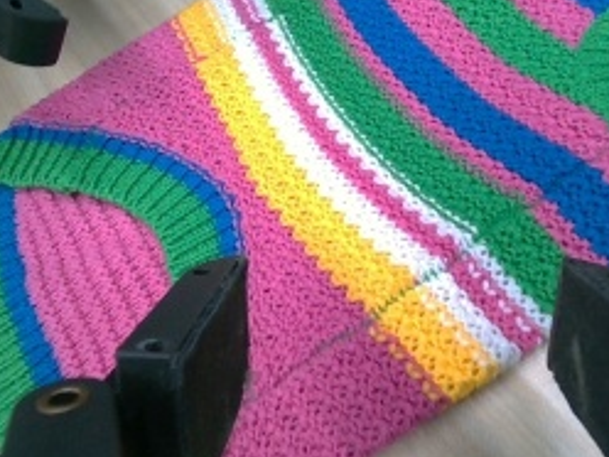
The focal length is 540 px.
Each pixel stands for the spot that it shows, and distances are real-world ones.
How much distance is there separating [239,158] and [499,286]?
0.086m

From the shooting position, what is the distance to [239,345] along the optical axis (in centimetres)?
9.1

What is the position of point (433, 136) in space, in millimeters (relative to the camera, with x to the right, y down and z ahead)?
(37, -26, 151)

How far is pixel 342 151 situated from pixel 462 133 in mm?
35

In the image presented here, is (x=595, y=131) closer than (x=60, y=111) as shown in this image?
Yes

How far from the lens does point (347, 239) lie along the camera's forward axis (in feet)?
0.468

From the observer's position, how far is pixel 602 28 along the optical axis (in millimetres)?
155

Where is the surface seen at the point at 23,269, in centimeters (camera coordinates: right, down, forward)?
(-8.7, 1.3, 17.3)

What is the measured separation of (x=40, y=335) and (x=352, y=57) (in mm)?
125

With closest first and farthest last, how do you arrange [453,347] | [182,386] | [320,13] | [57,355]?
[182,386], [453,347], [57,355], [320,13]

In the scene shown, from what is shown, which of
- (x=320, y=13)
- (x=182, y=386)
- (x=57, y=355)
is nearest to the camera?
(x=182, y=386)

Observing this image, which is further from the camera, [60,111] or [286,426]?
[60,111]

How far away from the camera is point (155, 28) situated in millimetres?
202

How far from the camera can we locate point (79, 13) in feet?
0.746

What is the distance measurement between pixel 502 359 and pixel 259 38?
13.0 cm

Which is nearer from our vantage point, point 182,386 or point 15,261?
point 182,386

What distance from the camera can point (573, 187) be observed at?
0.133 metres

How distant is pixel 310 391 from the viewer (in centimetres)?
12.7

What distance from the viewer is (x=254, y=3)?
0.193m

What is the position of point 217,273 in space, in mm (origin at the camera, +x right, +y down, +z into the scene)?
(-14, 8, 91)

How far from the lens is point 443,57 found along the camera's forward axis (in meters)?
0.162

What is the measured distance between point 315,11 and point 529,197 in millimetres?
97

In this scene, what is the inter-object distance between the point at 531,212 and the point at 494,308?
0.027 m
